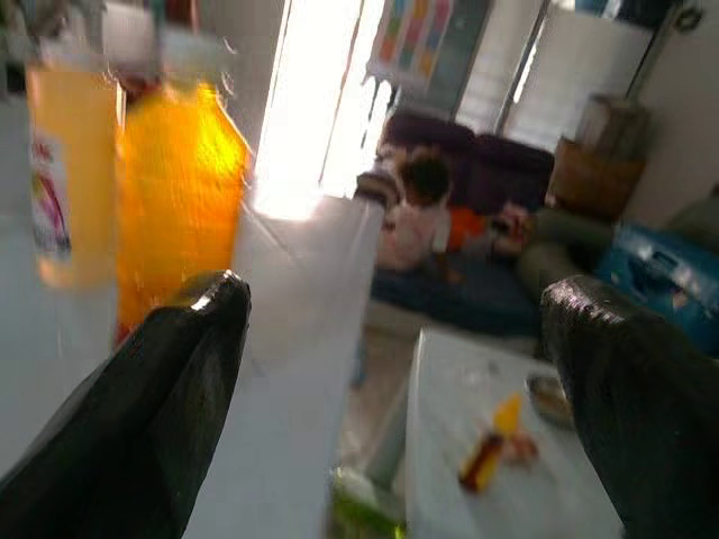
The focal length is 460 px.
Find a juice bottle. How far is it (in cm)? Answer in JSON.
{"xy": [73, 98], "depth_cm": 28.8}
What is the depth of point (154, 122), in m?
0.219
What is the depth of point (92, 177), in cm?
31.4
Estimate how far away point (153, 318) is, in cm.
7.1
